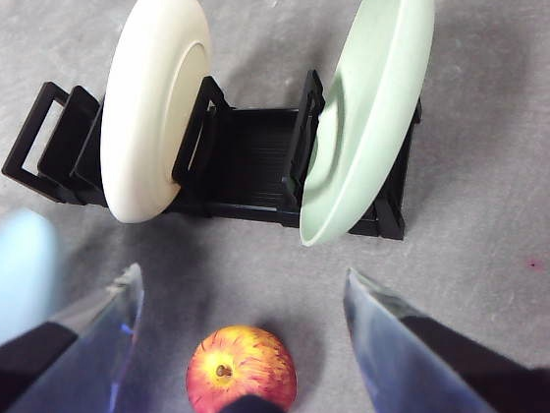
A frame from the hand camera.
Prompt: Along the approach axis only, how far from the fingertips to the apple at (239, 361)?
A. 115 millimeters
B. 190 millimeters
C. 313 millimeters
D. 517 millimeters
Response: A

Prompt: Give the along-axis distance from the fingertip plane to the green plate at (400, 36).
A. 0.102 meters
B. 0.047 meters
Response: A

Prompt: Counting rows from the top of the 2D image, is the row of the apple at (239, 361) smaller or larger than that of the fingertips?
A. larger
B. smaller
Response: A

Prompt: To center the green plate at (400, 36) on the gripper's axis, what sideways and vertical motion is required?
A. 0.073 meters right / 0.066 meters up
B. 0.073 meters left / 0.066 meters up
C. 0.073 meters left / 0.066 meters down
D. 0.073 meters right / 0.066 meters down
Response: A

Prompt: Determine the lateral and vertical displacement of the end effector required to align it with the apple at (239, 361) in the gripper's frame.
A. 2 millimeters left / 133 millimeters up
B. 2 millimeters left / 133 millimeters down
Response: B

